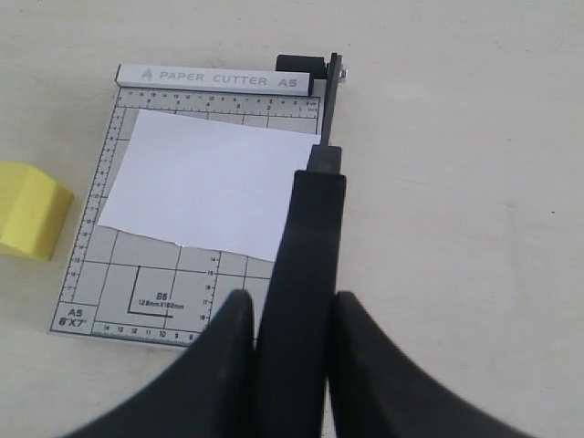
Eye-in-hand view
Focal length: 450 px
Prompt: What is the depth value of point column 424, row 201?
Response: approximately 36.1cm

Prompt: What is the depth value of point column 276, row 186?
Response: approximately 33.8cm

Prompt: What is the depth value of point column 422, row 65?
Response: approximately 40.4cm

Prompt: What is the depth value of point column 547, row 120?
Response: approximately 37.3cm

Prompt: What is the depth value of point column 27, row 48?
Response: approximately 45.9cm

